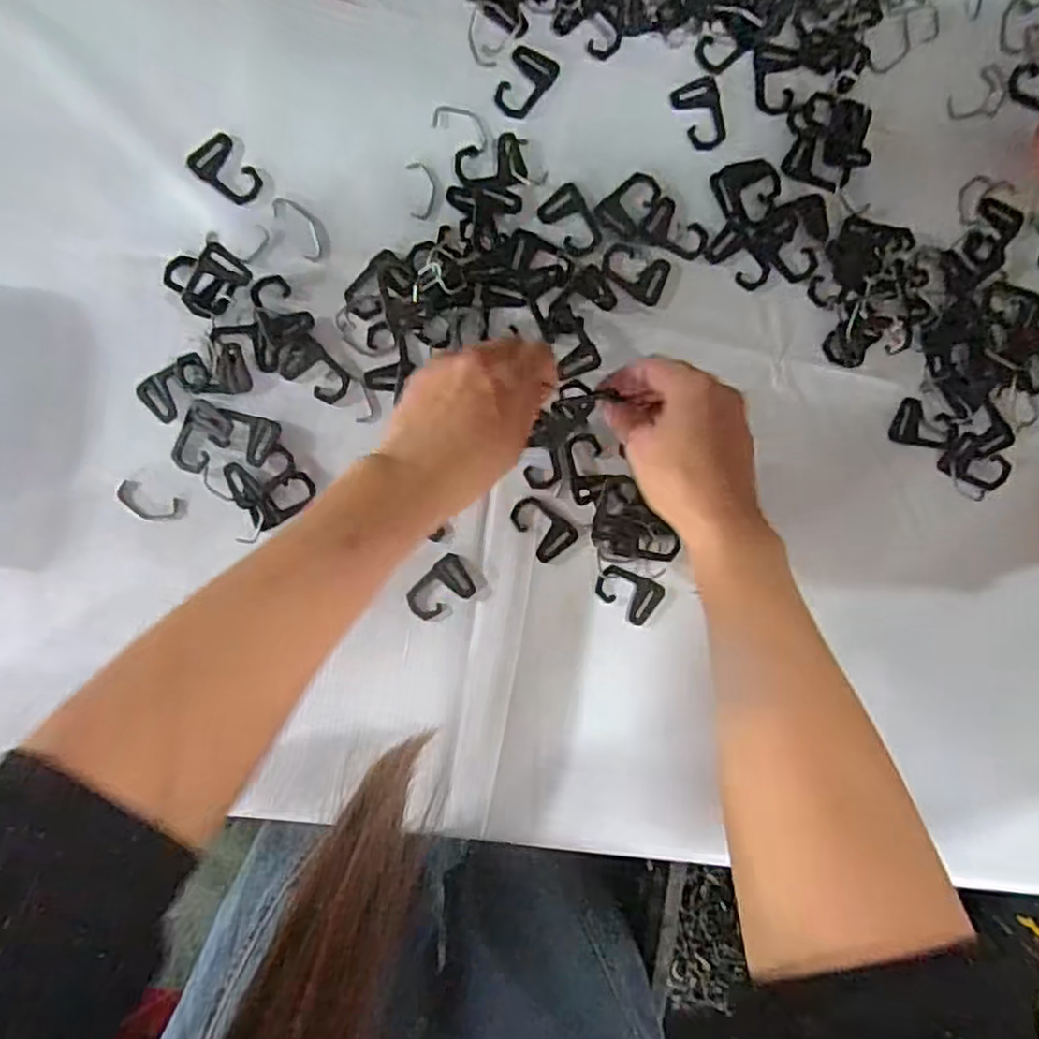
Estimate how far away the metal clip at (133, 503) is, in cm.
44.1
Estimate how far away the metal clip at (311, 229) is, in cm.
43.9
